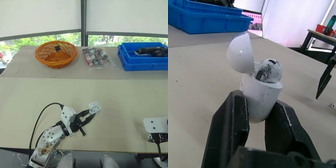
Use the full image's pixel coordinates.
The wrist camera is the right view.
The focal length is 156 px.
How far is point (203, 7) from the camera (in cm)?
43.1
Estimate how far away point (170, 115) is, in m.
0.169
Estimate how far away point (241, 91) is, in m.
0.084
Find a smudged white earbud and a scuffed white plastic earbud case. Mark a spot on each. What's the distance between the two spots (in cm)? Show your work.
Smudged white earbud: pixel (269, 71), depth: about 7.7 cm
Scuffed white plastic earbud case: pixel (261, 93), depth: about 7.6 cm
Gap across the image: about 1.2 cm
Depth gap = 7.7 - 7.6 = 0.1 cm
Straight-line distance = sqrt(gap across the image^2 + depth gap^2) = sqrt(1.2^2 + 0.1^2) = 1.2 cm
